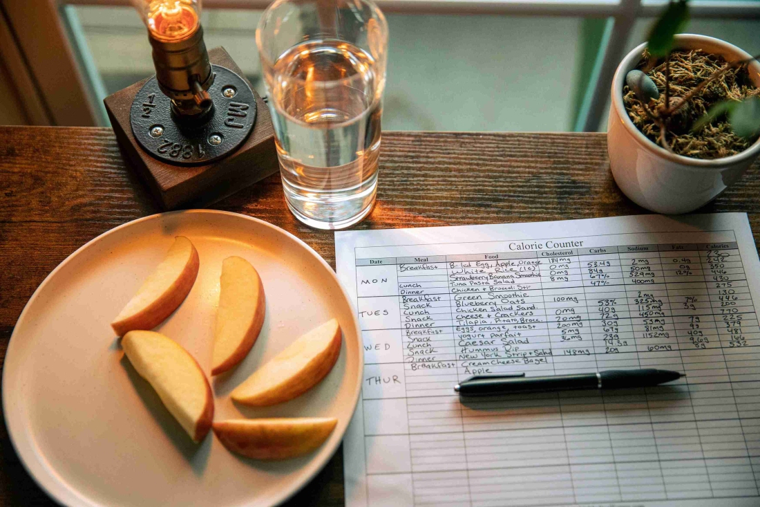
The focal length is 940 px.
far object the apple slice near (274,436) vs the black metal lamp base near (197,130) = black metal lamp base
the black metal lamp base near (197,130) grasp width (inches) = 3.4
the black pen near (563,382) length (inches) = 5.8
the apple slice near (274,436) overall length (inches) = 2.7
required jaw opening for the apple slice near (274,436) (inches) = 0.9
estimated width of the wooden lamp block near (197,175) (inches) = 4.3
